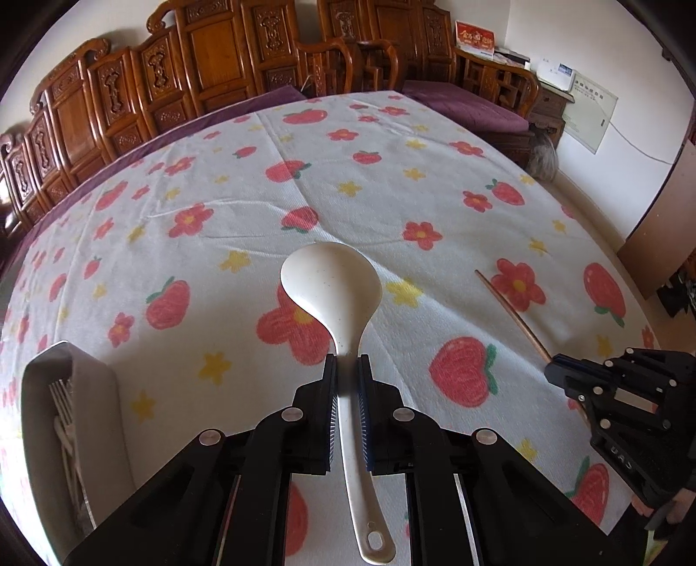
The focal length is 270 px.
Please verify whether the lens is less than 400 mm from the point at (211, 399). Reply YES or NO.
YES
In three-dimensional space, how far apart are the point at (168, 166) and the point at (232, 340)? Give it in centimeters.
36.2 cm or so.
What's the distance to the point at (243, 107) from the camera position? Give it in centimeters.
Looks like 74.4 cm.
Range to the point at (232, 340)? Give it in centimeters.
That's 17.8 cm.
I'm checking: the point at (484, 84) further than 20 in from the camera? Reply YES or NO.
YES
